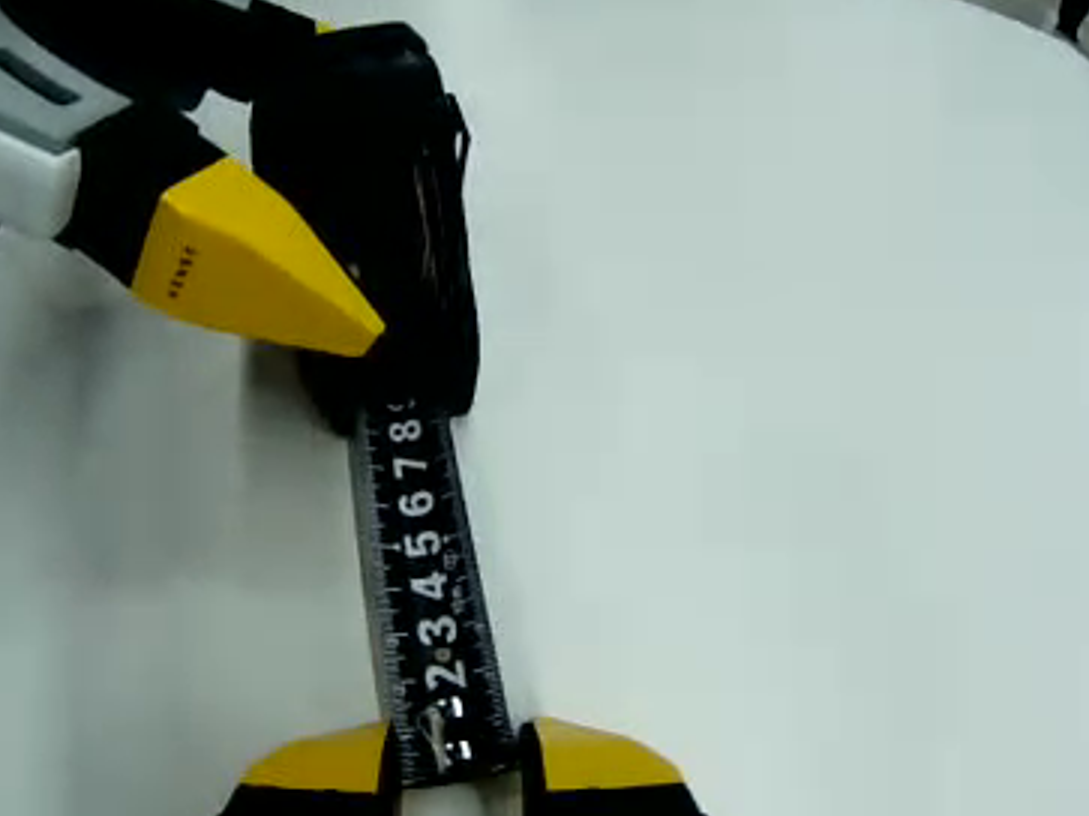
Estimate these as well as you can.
1. Jaw opening for the tape measure, in centimetres? Answer in JSON.
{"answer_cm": 2}
2. From this vantage point, how far off is the tape measure, in centimetres? Answer in JSON.
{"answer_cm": 11}
